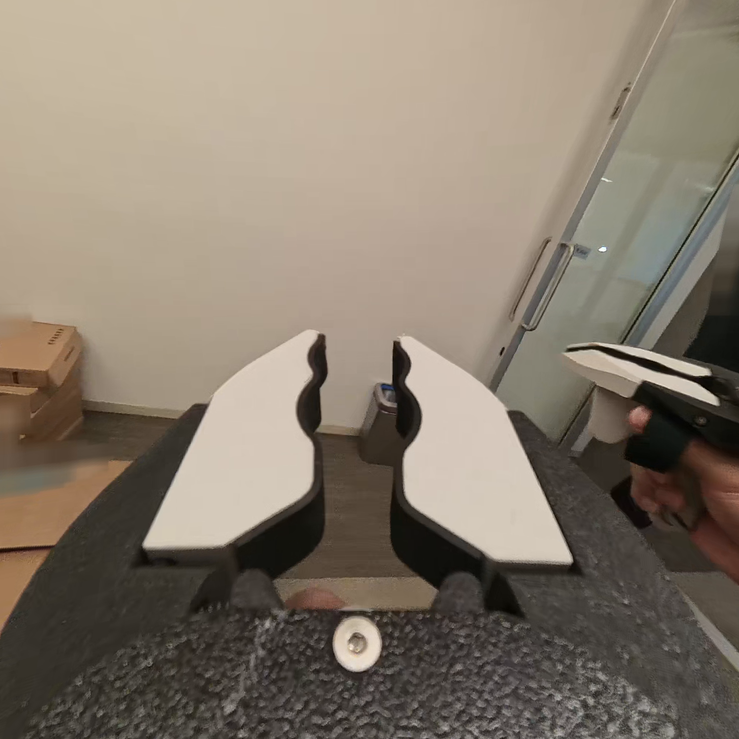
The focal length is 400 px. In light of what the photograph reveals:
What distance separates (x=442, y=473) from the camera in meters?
0.077

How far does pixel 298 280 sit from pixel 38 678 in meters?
1.818

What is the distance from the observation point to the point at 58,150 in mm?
1370

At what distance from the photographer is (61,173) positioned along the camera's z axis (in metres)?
1.404

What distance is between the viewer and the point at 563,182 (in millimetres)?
1833

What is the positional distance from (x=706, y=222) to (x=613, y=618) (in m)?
2.687

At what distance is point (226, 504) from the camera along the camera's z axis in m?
0.069

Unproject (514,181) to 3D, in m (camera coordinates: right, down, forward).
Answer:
(0.642, -0.831, 1.783)

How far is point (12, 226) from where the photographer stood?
4.751 ft

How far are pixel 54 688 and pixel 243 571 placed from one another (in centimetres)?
2.5

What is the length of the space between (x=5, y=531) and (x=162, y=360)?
3.357 ft

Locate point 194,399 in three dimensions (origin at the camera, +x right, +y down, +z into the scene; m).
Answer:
(-0.882, 0.158, 1.969)

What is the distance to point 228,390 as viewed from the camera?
95 mm

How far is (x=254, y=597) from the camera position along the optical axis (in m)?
0.055

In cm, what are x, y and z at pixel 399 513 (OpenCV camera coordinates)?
(0.5, 2.6, 7.2)

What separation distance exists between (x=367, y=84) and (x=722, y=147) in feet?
5.527

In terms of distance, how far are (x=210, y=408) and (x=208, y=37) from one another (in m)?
1.732

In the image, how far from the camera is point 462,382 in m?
0.103
